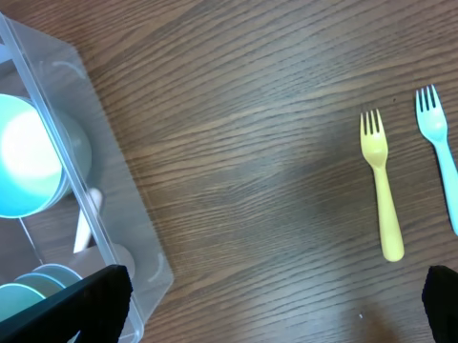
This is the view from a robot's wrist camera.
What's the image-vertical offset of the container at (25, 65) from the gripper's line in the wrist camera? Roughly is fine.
Target offset 5 cm up.
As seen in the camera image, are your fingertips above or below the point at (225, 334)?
The fingertips appear above the point at (225, 334) in the camera image.
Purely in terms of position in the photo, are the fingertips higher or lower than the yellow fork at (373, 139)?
The fingertips are lower in the photo.
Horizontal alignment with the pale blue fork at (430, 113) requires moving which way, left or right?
The answer is right.
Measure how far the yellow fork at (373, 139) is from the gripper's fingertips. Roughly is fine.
It measures 25 cm.
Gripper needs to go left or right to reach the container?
Left, that's it.
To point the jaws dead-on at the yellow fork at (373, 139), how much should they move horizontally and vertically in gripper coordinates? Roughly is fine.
Go 10 cm right and 3 cm down.
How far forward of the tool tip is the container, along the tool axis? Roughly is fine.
Close to 18 cm.
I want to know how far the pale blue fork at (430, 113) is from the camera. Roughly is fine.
About 30 cm from the camera.
